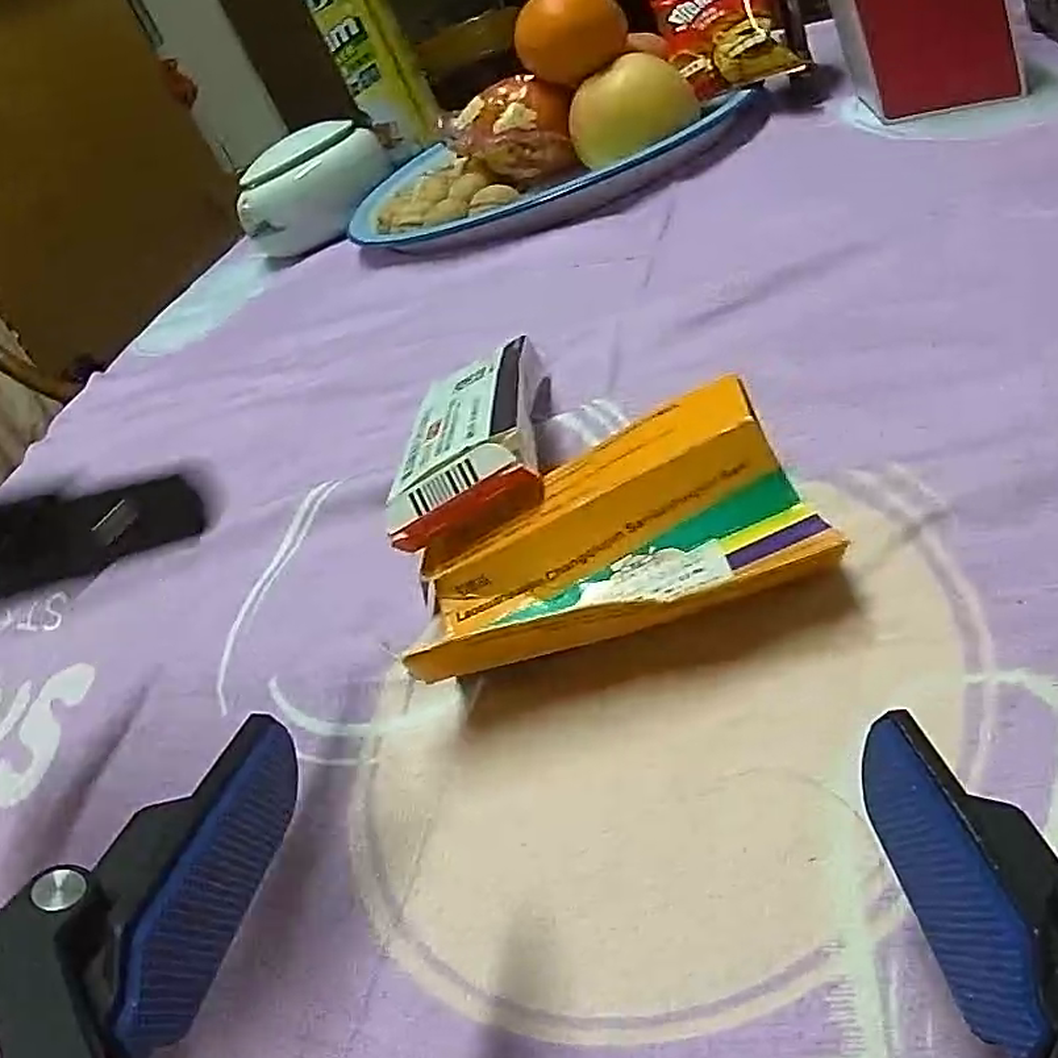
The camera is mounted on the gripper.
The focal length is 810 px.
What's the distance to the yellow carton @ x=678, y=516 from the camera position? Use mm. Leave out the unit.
207

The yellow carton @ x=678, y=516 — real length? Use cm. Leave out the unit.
10.1

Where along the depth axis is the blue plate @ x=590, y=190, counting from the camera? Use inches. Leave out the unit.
16.8

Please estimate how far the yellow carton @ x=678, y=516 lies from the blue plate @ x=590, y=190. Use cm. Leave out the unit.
28.3

